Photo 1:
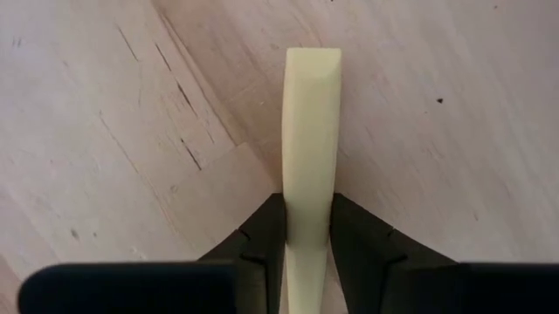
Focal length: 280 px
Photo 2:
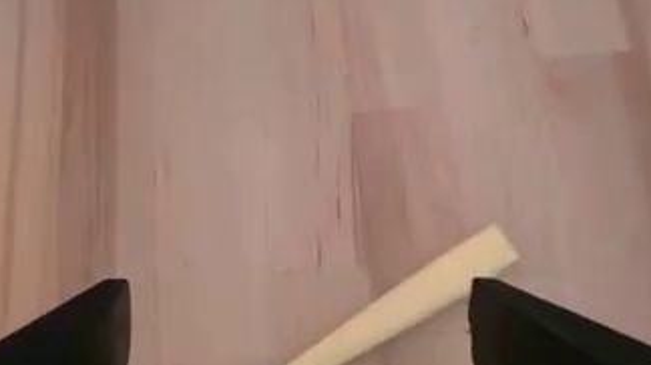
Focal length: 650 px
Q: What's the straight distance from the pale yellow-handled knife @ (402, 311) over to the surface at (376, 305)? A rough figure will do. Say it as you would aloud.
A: eleven millimetres
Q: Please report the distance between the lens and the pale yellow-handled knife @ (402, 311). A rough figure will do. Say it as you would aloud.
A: two hundred seventy-five millimetres
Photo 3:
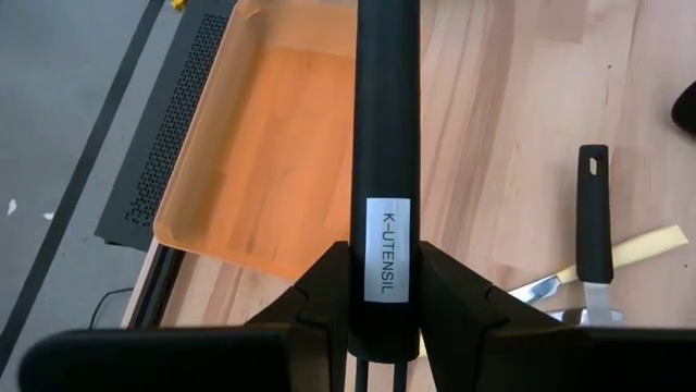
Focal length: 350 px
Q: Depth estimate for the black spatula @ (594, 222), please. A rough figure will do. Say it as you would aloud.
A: two hundred ninety-eight millimetres
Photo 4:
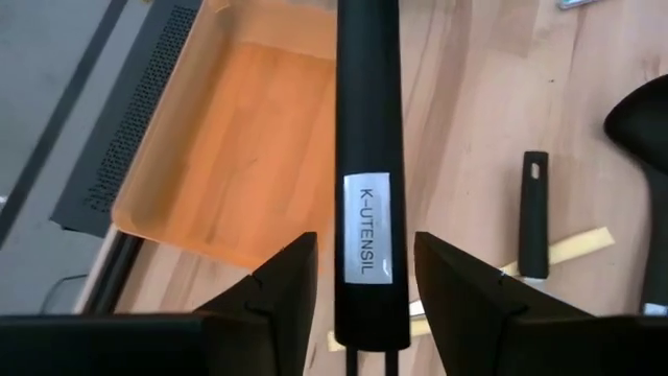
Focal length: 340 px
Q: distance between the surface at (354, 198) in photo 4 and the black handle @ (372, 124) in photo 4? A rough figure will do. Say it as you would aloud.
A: twenty-two millimetres
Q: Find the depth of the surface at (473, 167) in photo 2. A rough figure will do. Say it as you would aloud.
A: three hundred five millimetres
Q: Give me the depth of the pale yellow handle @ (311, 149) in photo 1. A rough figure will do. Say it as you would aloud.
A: ninety-three millimetres
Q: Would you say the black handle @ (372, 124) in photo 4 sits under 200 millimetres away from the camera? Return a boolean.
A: true
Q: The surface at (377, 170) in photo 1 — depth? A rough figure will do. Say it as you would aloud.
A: one hundred six millimetres
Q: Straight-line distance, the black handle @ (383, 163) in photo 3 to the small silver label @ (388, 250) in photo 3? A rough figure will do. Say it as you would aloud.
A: twenty-four millimetres
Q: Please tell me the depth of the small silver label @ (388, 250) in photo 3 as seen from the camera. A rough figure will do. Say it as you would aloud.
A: ninety-four millimetres
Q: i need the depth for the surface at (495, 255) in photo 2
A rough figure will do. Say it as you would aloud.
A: two hundred eighty-one millimetres
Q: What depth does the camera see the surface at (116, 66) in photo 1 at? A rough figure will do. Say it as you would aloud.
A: one hundred four millimetres
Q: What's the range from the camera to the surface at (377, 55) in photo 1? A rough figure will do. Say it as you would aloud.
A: one hundred one millimetres
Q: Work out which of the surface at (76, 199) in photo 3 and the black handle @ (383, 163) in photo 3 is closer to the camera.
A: the black handle @ (383, 163) in photo 3
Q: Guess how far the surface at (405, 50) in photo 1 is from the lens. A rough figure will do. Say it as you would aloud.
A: one hundred millimetres
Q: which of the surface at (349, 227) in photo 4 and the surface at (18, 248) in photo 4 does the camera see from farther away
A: the surface at (18, 248) in photo 4
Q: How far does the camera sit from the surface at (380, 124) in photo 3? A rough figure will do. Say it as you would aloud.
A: ninety-nine millimetres
